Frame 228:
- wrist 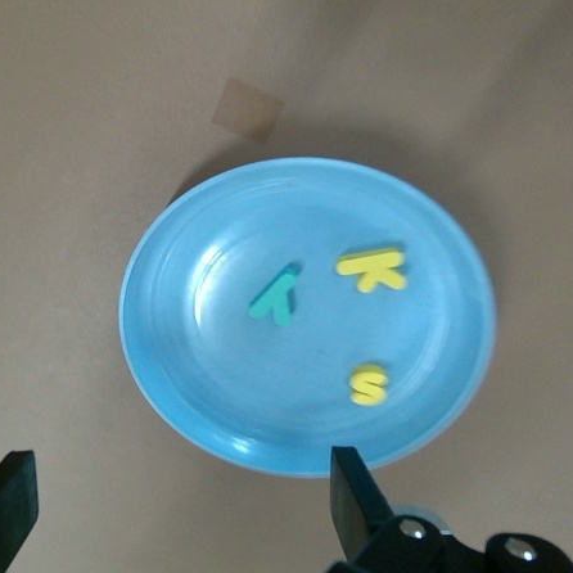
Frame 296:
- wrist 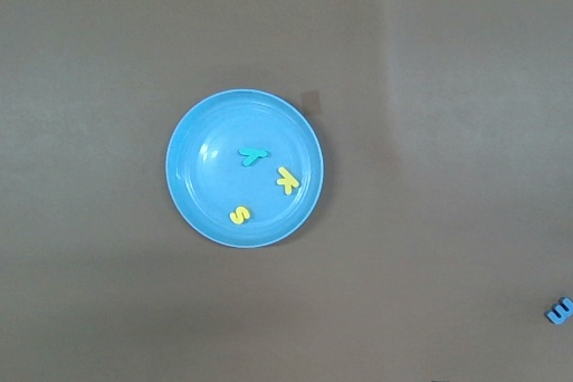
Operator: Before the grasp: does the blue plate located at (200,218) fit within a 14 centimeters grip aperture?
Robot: No
